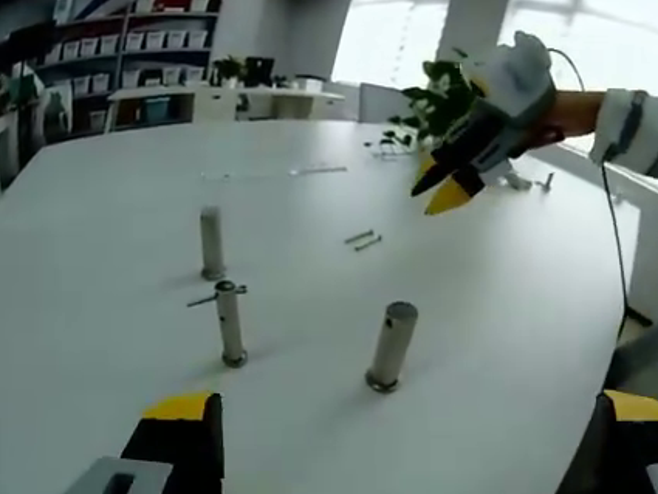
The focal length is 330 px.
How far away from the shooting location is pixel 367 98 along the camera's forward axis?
1.645m

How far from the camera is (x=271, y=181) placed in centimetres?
54.3

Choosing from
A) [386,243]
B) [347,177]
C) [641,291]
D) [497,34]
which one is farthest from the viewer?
[497,34]

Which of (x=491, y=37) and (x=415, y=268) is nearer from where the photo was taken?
(x=415, y=268)

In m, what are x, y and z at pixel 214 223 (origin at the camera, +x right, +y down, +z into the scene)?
(-0.100, -0.020, 0.273)

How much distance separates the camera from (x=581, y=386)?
205mm

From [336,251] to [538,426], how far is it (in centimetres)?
27.0

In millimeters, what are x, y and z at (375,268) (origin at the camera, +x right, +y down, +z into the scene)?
(49, 23, 347)

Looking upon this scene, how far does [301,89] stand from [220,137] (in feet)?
10.567

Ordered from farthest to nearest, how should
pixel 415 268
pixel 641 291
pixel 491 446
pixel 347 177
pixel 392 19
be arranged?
pixel 392 19 > pixel 641 291 > pixel 347 177 > pixel 415 268 > pixel 491 446

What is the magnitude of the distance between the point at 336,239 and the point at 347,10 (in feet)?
15.165

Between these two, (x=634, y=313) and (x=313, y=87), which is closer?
(x=634, y=313)

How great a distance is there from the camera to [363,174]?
0.654m

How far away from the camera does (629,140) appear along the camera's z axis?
8.32 inches

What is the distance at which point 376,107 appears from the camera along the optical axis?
1.675 m

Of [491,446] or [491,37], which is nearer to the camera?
[491,446]

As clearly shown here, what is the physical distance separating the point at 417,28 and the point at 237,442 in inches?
148.19

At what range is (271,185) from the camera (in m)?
0.534

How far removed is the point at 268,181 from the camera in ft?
1.795

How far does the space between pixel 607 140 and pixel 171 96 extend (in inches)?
202.85

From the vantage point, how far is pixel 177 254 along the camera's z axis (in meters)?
0.324

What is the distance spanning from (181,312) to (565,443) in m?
0.317

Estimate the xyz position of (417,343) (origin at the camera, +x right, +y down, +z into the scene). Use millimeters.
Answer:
(70, 79, 253)
